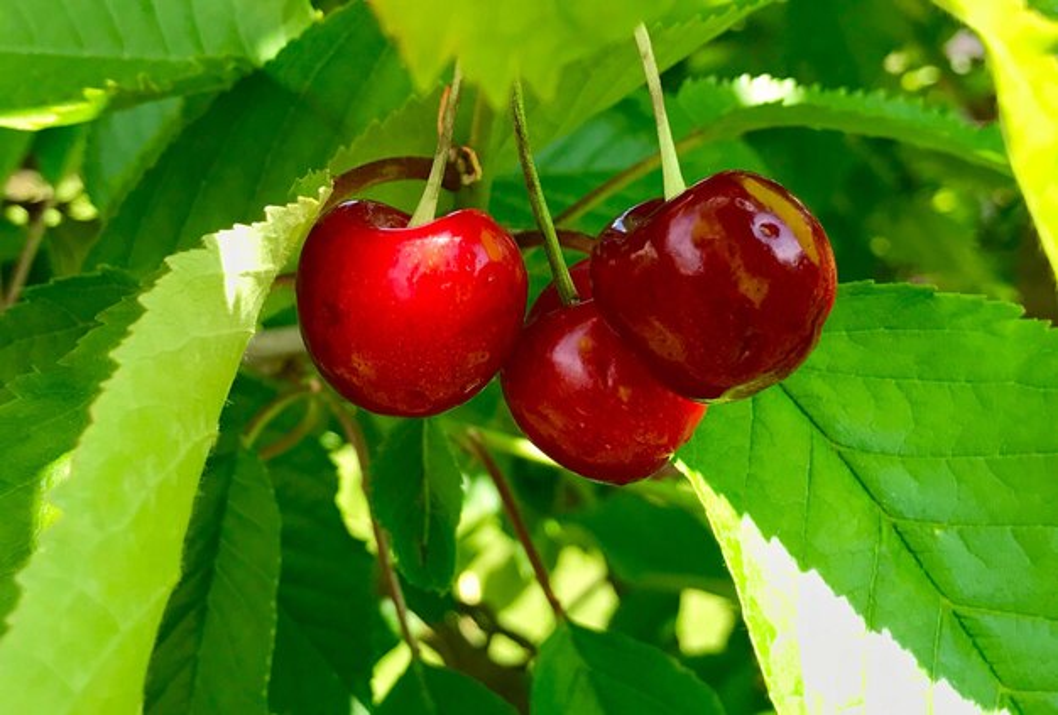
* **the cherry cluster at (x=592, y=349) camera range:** 20.4 centimetres
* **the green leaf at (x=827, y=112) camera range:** 24.9 centimetres
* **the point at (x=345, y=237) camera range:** 19.6 centimetres
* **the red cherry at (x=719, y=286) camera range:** 19.0 centimetres
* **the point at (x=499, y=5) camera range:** 15.4 centimetres
